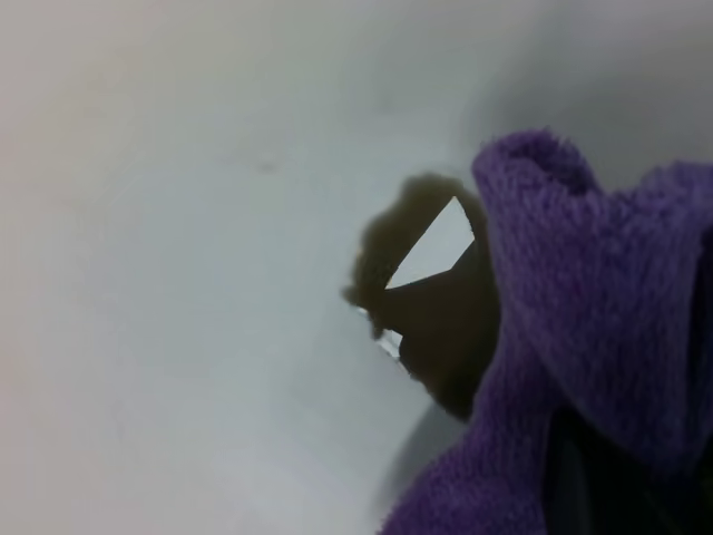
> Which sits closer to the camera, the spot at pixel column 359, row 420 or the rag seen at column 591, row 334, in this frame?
the rag seen at column 591, row 334
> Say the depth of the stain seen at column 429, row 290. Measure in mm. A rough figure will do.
roughly 161 mm
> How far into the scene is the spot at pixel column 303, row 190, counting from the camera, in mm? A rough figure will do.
roughly 161 mm
